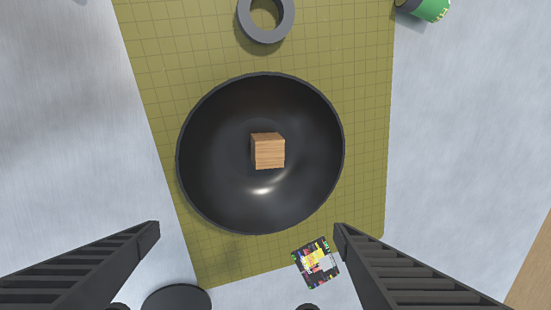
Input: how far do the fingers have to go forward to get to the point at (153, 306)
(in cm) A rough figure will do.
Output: roughly 17 centimetres
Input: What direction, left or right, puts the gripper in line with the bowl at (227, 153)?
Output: left
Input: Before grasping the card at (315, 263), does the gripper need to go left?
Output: nope
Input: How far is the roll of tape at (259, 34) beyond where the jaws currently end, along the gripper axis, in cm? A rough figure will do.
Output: roughly 15 centimetres
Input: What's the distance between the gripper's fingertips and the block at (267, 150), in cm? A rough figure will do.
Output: roughly 15 centimetres
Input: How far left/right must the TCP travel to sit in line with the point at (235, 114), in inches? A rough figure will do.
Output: left: 1 inch
